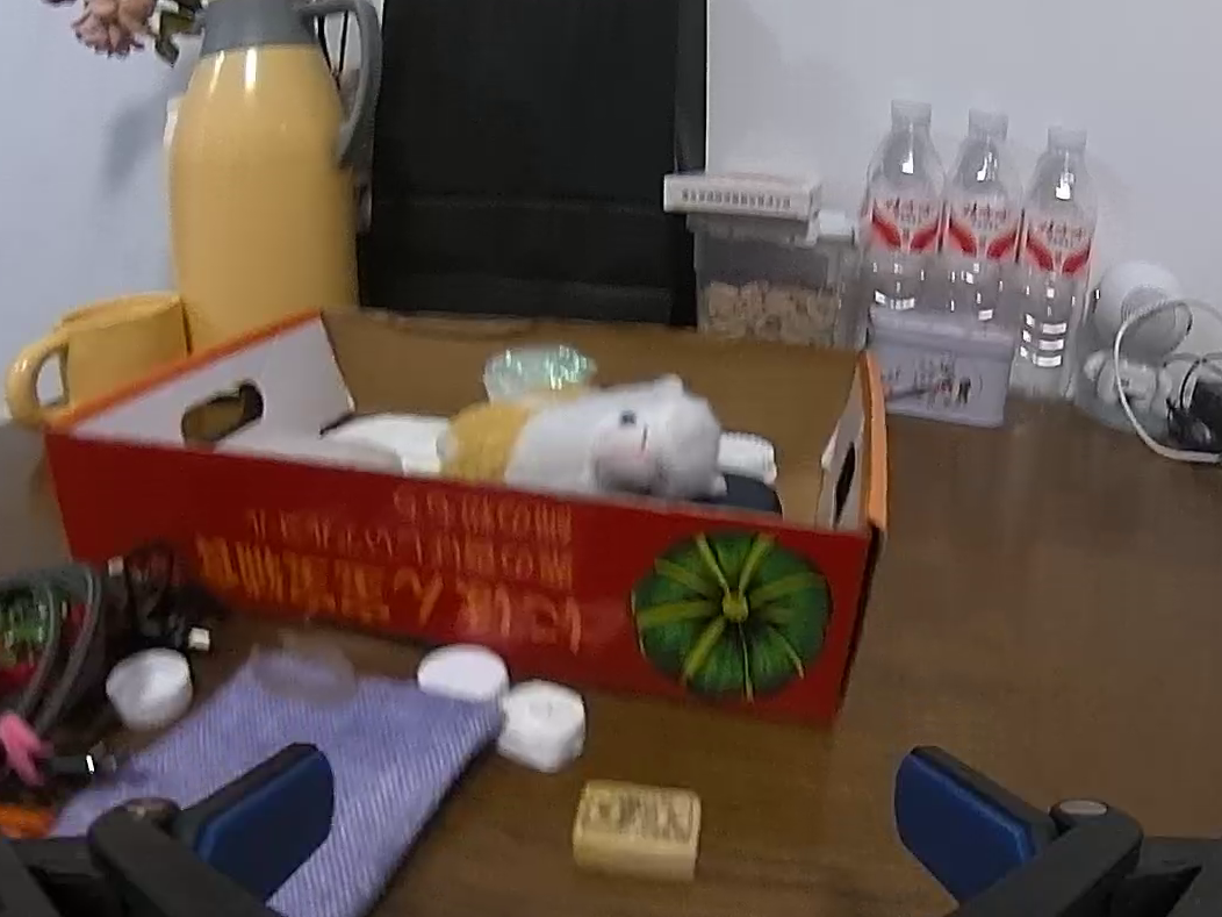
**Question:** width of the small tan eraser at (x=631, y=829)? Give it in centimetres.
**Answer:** 3.1 cm or so.

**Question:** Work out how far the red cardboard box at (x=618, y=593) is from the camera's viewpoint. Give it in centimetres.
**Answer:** About 26.1 cm.

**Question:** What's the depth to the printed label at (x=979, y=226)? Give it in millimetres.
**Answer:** It's roughly 585 mm from the lens.

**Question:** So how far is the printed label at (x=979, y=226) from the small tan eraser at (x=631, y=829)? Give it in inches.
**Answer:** About 22.1 in apart.

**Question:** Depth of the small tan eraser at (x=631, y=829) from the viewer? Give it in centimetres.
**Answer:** The camera is 21.1 cm from the small tan eraser at (x=631, y=829).

